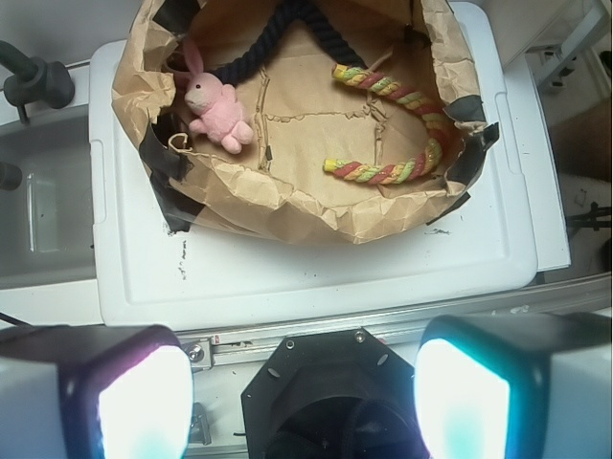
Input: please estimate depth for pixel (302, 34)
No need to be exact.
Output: 31 cm
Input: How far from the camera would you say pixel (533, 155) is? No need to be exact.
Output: 31 cm
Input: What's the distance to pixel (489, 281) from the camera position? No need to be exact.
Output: 30 cm
